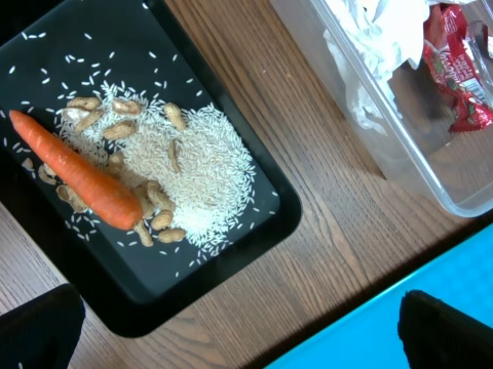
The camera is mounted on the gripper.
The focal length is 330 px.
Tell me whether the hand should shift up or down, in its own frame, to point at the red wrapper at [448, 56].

Up

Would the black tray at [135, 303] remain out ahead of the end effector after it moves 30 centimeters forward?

No

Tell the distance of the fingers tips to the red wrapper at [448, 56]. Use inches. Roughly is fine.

~10 inches

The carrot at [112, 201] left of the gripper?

Yes

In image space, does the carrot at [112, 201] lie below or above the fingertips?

Above

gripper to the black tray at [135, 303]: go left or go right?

Left

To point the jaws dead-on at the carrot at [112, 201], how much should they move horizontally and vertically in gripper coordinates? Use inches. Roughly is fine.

Left by 4 inches and down by 2 inches

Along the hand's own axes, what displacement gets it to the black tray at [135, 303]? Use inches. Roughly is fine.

Left by 4 inches, down by 6 inches and forward by 6 inches

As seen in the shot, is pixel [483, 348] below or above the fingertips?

Below

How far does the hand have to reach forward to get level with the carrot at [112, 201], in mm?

~159 millimeters

